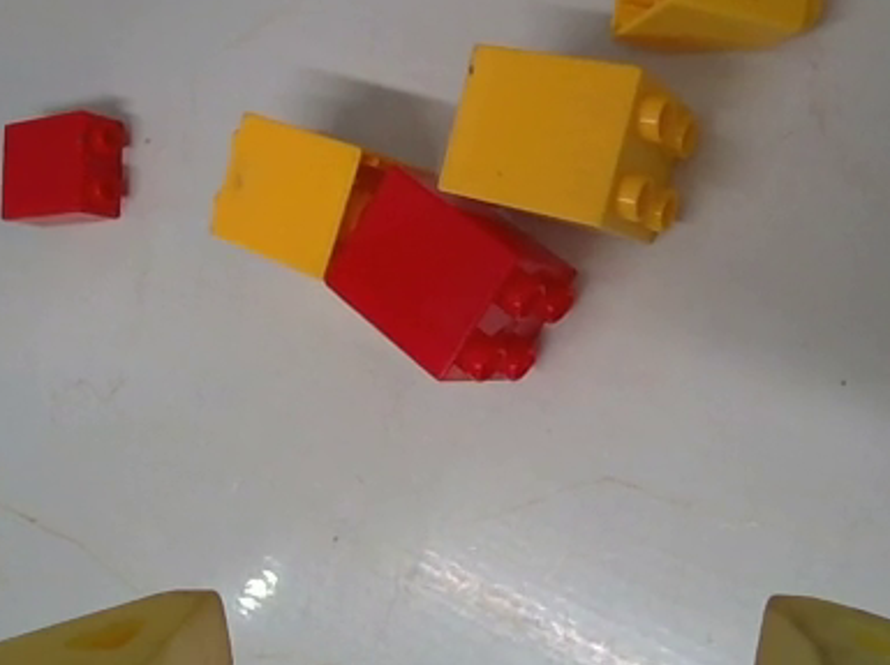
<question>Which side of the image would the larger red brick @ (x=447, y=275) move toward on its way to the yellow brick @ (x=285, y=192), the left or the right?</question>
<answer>Left.</answer>
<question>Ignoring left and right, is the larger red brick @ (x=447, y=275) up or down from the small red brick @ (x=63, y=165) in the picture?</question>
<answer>Down.</answer>
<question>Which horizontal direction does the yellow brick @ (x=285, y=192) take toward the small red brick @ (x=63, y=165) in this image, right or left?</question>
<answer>Left.</answer>
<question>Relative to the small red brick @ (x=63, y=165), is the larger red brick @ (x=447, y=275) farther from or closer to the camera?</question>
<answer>Closer.</answer>
